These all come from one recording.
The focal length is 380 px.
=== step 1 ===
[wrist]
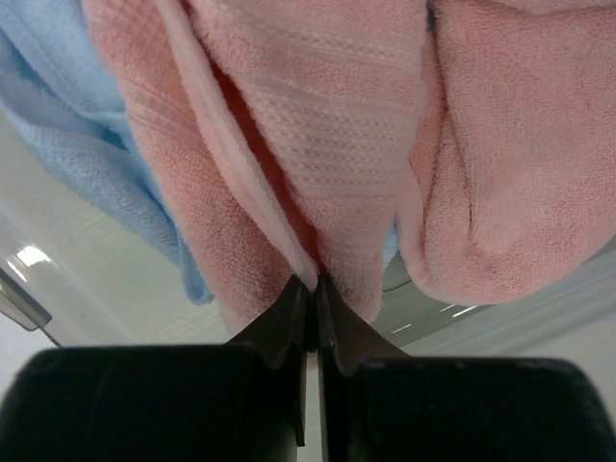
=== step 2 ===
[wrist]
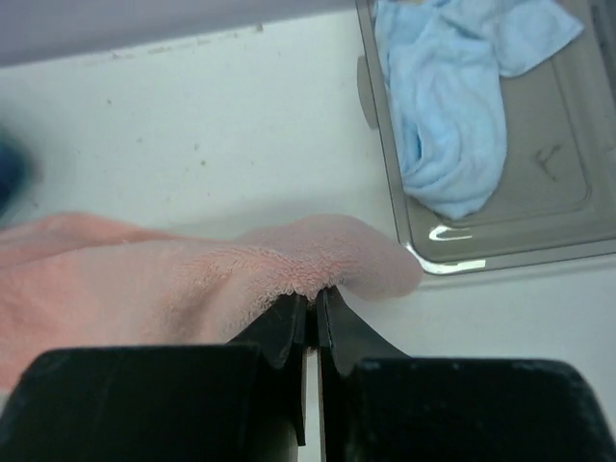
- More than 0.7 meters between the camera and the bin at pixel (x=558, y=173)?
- Nope.
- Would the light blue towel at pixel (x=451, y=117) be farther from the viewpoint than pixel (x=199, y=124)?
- Nope.
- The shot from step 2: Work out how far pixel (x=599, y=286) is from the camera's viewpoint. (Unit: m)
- 0.426 meters.
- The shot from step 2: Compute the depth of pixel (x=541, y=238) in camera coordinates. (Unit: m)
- 0.443 meters.
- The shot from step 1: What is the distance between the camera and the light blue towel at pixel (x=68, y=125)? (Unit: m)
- 0.128 meters.
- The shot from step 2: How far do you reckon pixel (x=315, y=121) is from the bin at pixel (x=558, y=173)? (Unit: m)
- 0.311 meters.
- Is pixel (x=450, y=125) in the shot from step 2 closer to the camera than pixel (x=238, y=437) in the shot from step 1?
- Nope.
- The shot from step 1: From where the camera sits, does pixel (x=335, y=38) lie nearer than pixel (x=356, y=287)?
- Yep.
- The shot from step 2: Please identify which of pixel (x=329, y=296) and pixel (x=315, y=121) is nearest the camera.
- Pixel (x=329, y=296).
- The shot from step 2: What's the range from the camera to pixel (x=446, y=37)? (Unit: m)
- 0.470 meters.
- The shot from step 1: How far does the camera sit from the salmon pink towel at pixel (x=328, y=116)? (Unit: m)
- 0.115 meters.
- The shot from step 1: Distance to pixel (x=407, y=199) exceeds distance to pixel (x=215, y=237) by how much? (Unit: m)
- 0.038 meters.
